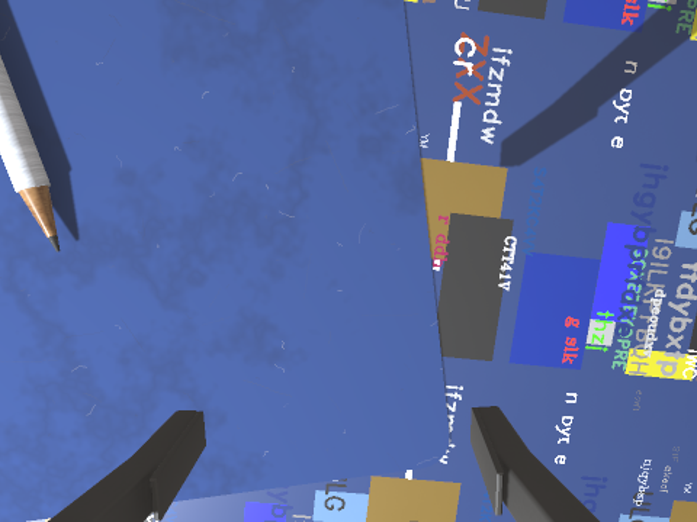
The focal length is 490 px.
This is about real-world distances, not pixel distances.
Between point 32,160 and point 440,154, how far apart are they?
0.169m

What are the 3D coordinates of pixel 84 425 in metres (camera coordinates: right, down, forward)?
(-0.121, 0.076, 0.235)

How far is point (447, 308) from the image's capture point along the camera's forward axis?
22.1 cm

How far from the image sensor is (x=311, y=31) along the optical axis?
205 mm

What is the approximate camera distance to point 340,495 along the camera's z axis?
237mm

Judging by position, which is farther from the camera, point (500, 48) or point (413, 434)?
point (413, 434)

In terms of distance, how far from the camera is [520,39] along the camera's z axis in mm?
203

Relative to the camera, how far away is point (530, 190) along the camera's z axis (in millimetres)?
212

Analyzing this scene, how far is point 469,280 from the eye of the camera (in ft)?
0.719

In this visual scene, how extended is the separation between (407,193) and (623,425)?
155 mm

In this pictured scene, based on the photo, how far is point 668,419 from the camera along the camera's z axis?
22.6 centimetres

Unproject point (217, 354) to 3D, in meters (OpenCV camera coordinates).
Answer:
(-0.059, 0.043, 0.227)

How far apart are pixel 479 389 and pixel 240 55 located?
183 millimetres

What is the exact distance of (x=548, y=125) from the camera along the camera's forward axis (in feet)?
0.681

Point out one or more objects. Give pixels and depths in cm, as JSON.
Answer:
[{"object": "marker", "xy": [2, 109], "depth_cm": 20.3}]

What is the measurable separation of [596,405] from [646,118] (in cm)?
13.5
